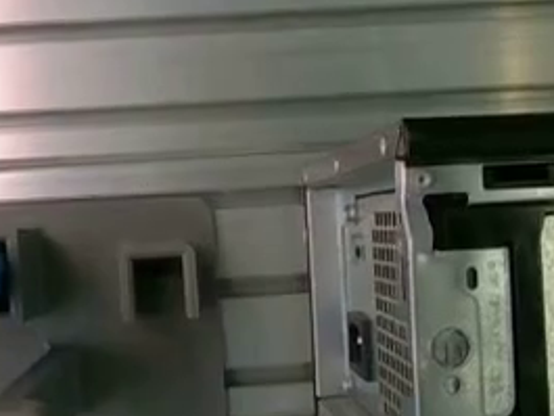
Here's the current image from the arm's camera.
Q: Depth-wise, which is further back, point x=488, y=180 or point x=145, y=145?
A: Point x=145, y=145
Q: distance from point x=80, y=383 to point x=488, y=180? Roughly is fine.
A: 0.21 metres
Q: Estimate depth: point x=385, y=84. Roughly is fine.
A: 0.38 metres
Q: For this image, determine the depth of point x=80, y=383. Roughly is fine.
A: 0.35 metres
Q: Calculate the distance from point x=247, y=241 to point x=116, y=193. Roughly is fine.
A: 0.06 metres
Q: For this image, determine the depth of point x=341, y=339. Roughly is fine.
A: 0.36 metres
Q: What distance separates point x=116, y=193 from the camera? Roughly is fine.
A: 0.36 metres
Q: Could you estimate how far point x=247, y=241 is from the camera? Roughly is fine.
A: 0.37 metres
